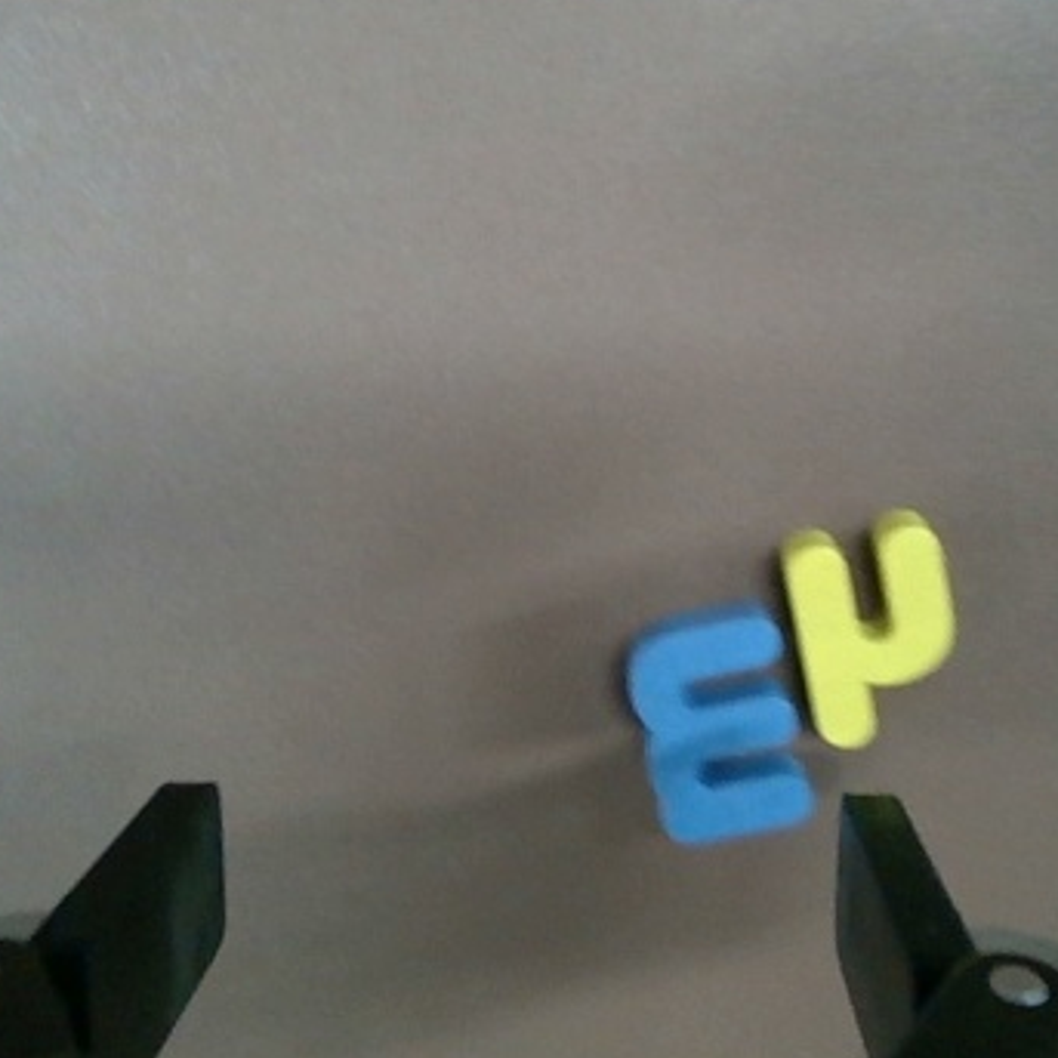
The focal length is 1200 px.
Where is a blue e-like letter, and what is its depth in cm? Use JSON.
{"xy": [723, 723], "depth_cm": 18.6}
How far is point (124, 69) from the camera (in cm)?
17.1
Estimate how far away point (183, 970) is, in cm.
14.0
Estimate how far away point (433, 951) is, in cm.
20.3
